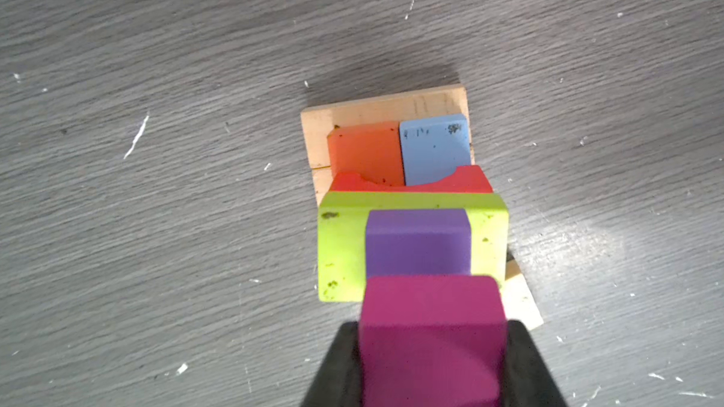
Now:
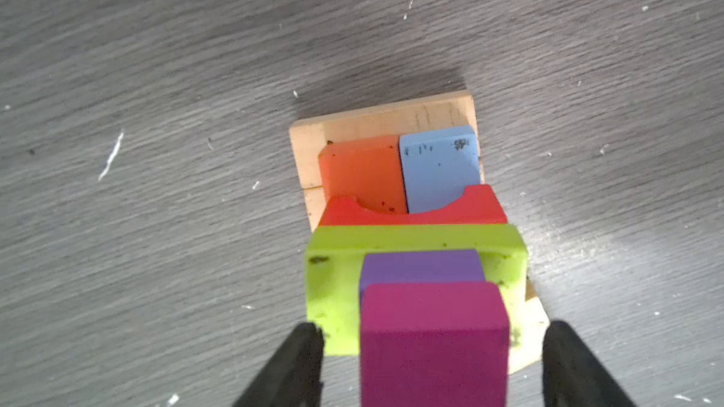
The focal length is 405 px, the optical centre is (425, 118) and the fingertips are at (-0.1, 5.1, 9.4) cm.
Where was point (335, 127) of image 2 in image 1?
[341, 113]
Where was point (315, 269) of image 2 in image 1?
[327, 223]
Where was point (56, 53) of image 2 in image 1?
[92, 41]
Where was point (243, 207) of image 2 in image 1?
[255, 187]
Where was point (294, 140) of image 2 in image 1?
[304, 125]
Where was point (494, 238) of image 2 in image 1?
[481, 203]
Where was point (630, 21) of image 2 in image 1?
[607, 26]
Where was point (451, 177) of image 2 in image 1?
[445, 157]
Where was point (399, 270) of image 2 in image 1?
[399, 224]
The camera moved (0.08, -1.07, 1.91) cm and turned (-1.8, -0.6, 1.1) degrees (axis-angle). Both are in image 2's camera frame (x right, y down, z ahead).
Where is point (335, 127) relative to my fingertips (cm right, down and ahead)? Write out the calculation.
Match in image 1: (341, 113)
Lens distortion: small
Corrected for the turn = (341, 113) rotated by (1.8, 0.6, -1.1) degrees = (345, 102)
Parallax in y = 102 − 127 = -25 px
Pixels from centre = 102 − 118 = -16 px
Depth = (focal length × move down − pixels from centre × move ahead) / parallax = (405 × (-1.07) − (-16) × 1.91) / (-25) = (-433.35 − (-30.56)) / (-25) = -402.79 / (-25) = 16.1 cm
Right of the camera = (x − centre x) × depth / focal length = (335 − 425) × 16.1 / 405 = -3.6 cm
Down from the camera = (y − centre y) × depth / focal length = (127 − 118) × 16.1 / 405 = 0.4 cm
Offset = (right, down, depth) − fingertips = (-3.6, 0.4, 16.1) − (-0.1, 5.1, 9.4) = (-3.5, -4.7, 6.7) cm
Would closing now pinch that exact spot? no
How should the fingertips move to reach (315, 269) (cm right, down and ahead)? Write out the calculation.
Match in image 1: (327, 223)
Lens distortion: small
Corrected for the turn = (327, 223) rotated by (1.8, 0.6, -1.1) degrees = (334, 211)
Parallax in y = 211 − 269 = -58 px
Pixels from centre = 211 − 118 = 93 px
Depth = (focal length × move down − pixels from centre × move ahead) / parallax = (405 × (-1.07) − 93 × 1.91) / (-58) = (-433.35 − 177.63) / (-58) = -610.98 / (-58) = 10.5 cm
Right of the camera ≈ -2.9 cm
Down from the camera ≈ 3.7 cm
Offset = (right, down, depth) − fingertips = (-2.9, 3.7, 10.5) − (-0.1, 5.1, 9.4) = (-2.8, -1.4, 1.1) cm
Would closing now pinch that exact spot? no
